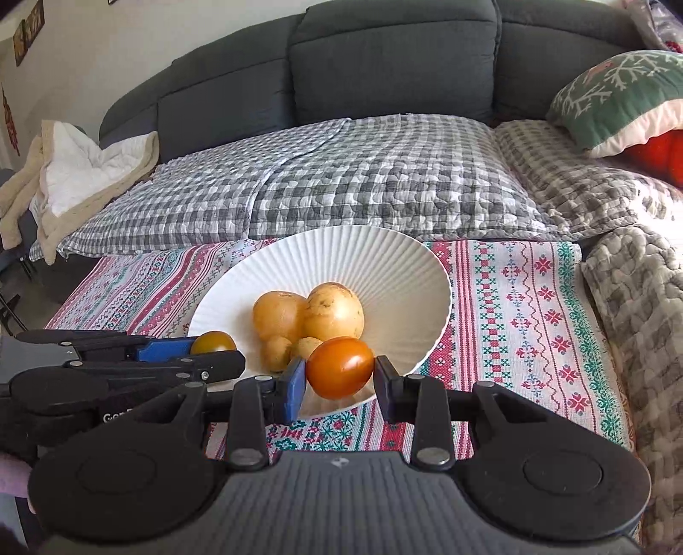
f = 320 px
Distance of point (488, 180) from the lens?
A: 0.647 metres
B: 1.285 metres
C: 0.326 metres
C: 0.326 metres
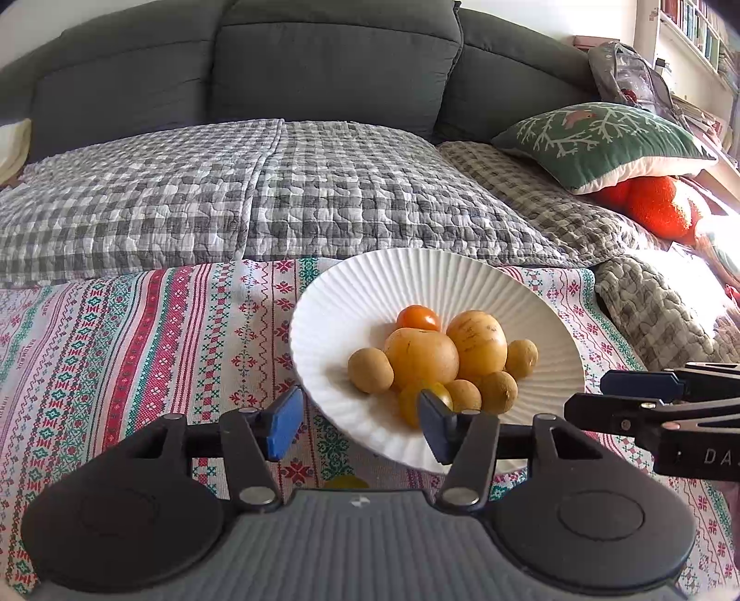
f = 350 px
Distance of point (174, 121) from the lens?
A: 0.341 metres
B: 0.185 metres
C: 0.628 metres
C: 0.628 metres
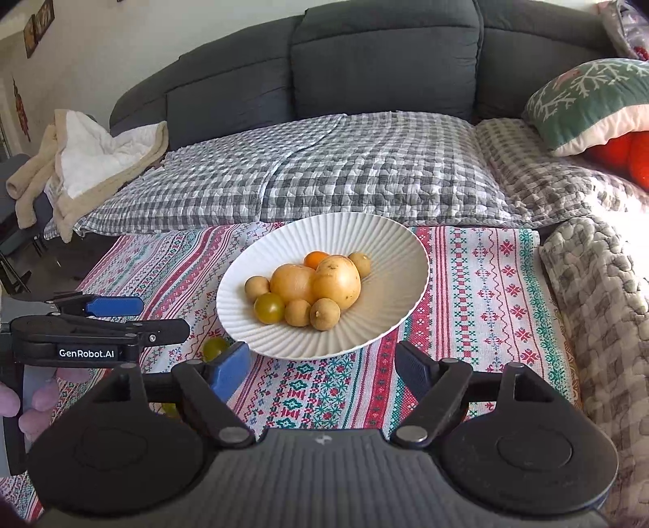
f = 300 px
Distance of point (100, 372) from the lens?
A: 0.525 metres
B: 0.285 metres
B: 0.285 metres
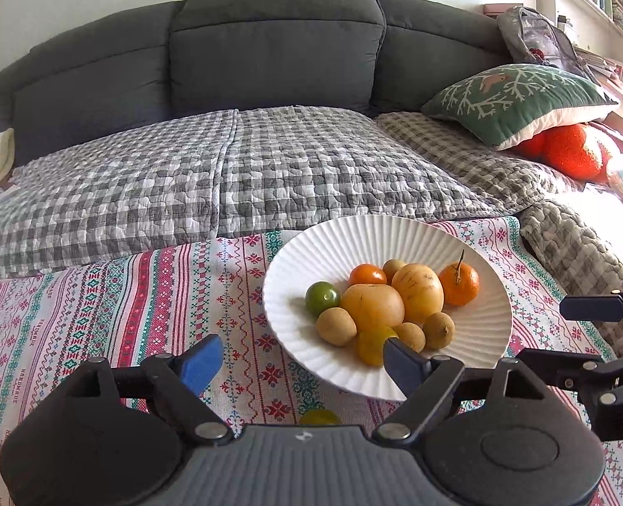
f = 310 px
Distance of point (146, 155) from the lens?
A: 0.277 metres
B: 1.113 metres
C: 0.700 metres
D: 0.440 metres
D: 0.440 metres
